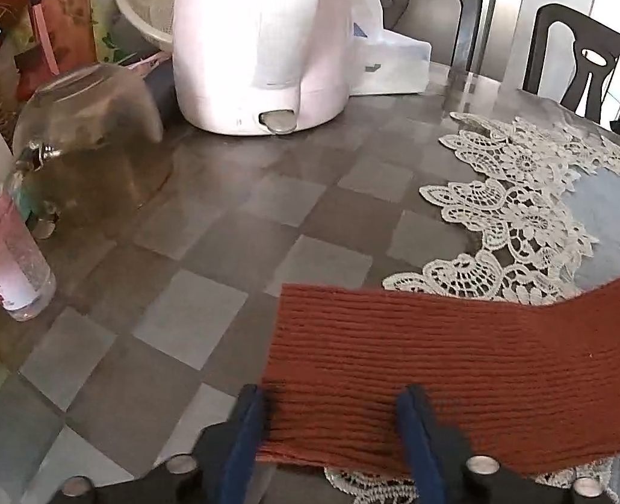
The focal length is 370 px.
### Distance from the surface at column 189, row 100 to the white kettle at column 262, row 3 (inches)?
About 4.7 in.

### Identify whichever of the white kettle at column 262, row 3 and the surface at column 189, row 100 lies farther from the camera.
The surface at column 189, row 100.

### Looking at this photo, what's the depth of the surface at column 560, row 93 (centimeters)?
About 80.9 cm.

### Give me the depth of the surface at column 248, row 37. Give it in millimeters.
About 191 mm.

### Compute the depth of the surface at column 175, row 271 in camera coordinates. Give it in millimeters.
About 167 mm.

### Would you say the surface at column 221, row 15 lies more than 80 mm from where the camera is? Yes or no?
Yes.

